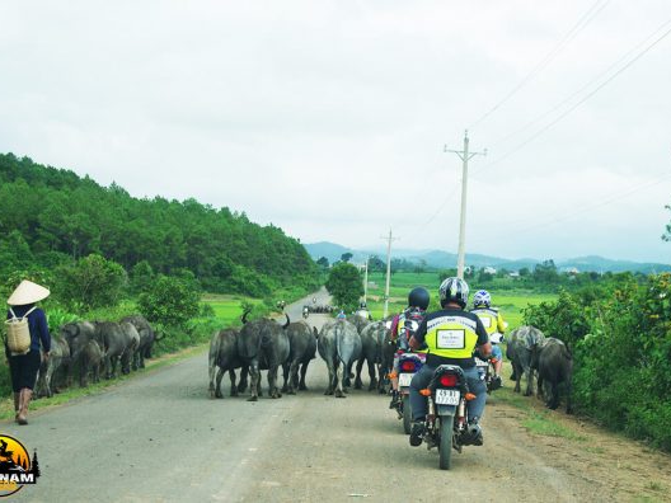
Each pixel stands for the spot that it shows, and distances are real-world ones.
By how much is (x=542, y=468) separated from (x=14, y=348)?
7567mm

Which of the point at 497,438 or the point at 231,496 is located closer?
the point at 231,496

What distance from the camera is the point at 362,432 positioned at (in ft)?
35.6

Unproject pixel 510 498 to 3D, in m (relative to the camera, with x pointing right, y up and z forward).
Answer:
(1.67, -2.36, 7.09)

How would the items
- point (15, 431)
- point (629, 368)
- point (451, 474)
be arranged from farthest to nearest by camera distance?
1. point (629, 368)
2. point (15, 431)
3. point (451, 474)

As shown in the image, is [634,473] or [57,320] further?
[57,320]

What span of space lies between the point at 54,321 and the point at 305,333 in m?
6.66

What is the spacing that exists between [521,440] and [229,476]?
5.01 meters

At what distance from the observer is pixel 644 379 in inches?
463

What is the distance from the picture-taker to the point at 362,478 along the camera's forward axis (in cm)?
774

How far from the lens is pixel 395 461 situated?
28.7 ft

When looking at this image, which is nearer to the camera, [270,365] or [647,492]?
[647,492]

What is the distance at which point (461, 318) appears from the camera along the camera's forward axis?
28.4ft

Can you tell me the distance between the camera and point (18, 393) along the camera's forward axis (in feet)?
36.8

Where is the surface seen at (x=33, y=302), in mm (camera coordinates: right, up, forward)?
(-4515, -771, 11367)

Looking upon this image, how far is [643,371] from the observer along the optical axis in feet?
39.1

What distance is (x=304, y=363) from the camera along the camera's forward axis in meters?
17.5

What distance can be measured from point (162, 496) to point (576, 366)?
1076 cm

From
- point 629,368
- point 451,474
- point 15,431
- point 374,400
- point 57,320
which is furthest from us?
point 57,320

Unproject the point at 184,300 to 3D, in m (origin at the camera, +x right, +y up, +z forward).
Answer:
(-6.00, -1.95, 30.09)

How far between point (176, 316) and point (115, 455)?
2167 cm

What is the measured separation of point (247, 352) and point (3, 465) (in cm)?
777

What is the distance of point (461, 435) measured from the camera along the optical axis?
28.1 ft
